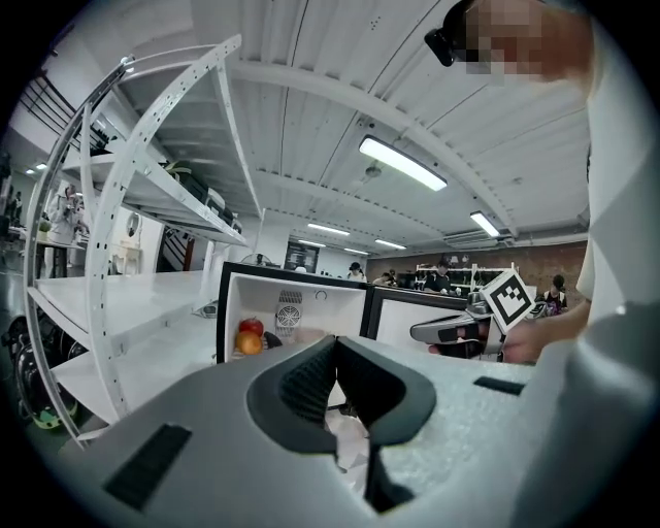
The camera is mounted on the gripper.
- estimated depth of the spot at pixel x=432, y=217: 320 cm
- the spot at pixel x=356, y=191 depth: 292 cm
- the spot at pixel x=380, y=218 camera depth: 383 cm
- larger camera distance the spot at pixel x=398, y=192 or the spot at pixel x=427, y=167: the spot at pixel x=398, y=192
